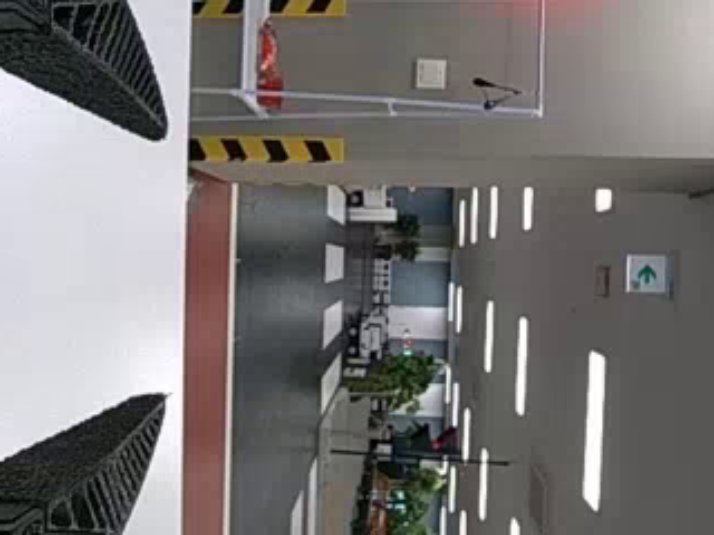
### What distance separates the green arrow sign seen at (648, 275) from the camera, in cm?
The estimated depth of the green arrow sign seen at (648, 275) from the camera is 284.7 cm.

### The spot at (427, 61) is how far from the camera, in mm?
Seen from the camera, the spot at (427, 61) lies at a depth of 2040 mm.

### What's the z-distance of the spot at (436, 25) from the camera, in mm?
The range from the camera to the spot at (436, 25) is 2047 mm.

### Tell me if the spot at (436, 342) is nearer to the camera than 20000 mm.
yep

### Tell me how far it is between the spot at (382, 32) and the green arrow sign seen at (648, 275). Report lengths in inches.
The distance of the spot at (382, 32) from the green arrow sign seen at (648, 275) is about 82.4 in.

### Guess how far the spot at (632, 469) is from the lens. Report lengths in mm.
Along the camera's viewing axis, the spot at (632, 469) is 3289 mm out.

